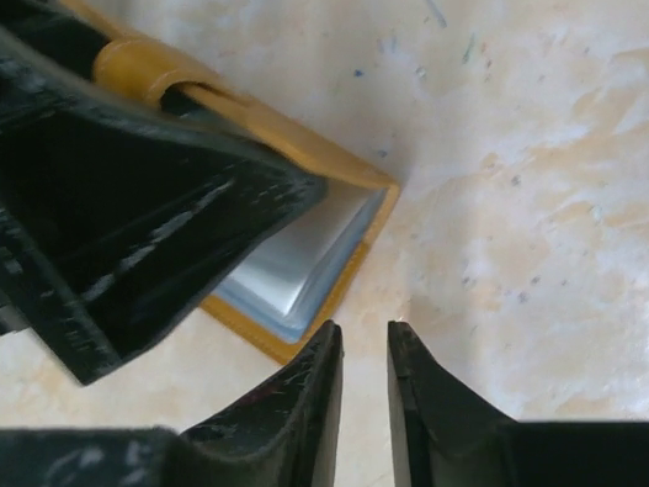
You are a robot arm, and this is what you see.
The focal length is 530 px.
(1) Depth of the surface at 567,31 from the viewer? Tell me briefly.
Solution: 18.8 cm, roughly.
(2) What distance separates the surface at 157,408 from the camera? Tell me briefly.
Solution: 24.2 cm, roughly.
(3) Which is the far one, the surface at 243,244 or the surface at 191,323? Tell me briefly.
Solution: Probably the surface at 191,323.
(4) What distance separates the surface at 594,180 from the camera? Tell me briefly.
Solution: Roughly 18.2 cm.
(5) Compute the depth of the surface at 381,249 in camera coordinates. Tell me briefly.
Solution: About 20.9 cm.
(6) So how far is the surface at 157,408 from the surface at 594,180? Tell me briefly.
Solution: Around 20.4 cm, point to point.
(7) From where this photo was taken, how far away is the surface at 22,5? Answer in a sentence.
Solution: It's roughly 18.0 cm from the lens.
